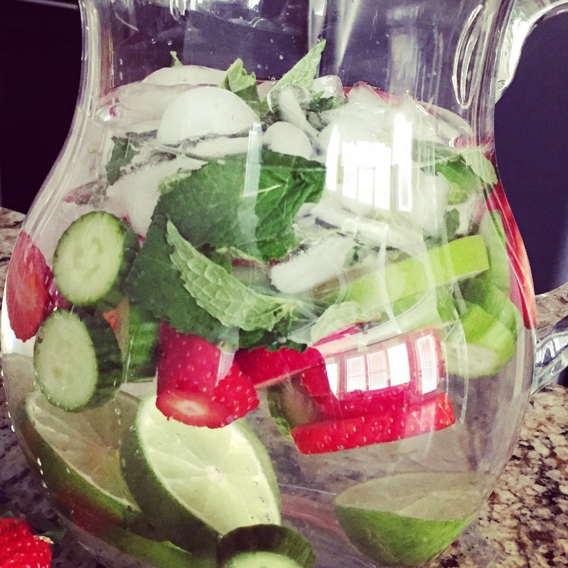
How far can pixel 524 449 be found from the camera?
62cm

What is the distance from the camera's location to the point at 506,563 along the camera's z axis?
51 cm

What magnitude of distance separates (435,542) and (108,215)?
23 cm

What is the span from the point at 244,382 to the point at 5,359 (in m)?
0.16

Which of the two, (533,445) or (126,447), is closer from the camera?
(126,447)

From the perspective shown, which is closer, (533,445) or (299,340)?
(299,340)

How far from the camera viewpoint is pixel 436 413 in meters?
0.37

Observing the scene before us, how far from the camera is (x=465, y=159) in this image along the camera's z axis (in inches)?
15.8

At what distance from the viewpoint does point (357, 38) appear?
402 mm

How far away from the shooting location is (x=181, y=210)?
337 millimetres

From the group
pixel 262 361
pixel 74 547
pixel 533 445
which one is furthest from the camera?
pixel 533 445

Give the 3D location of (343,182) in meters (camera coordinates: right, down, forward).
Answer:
(0.03, -0.05, 0.35)

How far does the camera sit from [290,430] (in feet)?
1.14

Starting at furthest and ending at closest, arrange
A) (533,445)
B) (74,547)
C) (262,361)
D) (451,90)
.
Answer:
(533,445), (74,547), (451,90), (262,361)

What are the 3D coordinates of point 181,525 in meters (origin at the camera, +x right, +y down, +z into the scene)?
(-0.05, 0.11, 0.37)

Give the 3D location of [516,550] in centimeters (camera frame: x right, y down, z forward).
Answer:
(15, 17, 52)

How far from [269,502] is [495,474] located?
14 centimetres

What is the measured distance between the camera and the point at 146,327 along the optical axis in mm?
341

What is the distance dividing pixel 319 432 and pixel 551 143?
142 cm

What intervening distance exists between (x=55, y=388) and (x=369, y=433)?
0.15 metres

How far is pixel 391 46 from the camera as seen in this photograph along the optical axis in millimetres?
387

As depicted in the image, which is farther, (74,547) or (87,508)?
(74,547)

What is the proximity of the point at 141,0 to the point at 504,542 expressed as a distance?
15.9 inches
